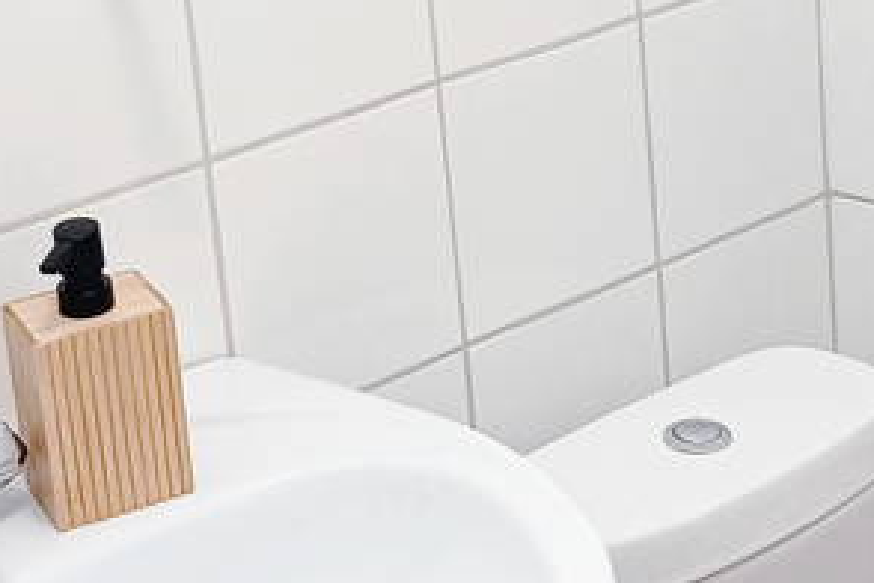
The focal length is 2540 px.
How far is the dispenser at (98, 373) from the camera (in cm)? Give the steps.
Endpoints: (74, 216), (115, 518)
Actual size ≈ 17.5 cm
Size in pixels = sqrt((115 - 74)^2 + (518 - 216)^2) = 305 px
Depth = focal length * actual size / size in pixels = 2540 * 17.5 / 305 = 145.7 cm
